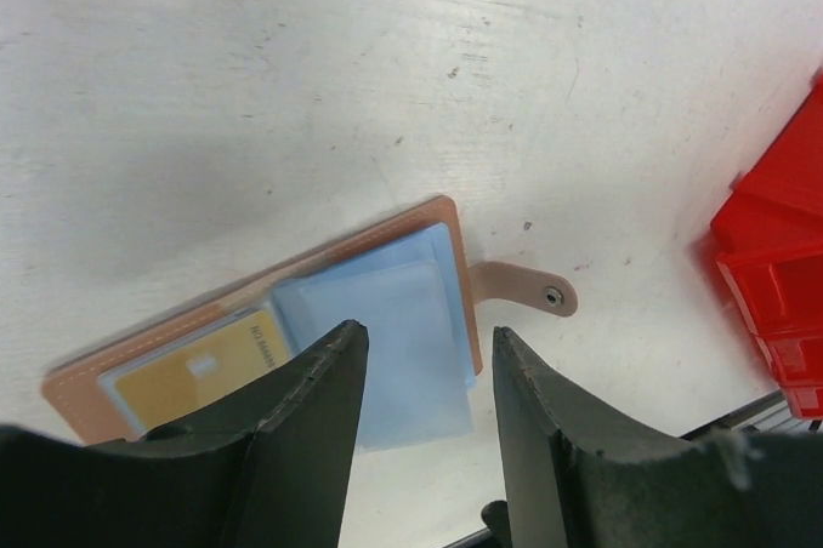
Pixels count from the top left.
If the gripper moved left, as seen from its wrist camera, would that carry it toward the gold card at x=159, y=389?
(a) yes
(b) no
a

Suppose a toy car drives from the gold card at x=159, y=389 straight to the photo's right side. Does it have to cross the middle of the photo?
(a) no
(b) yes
b

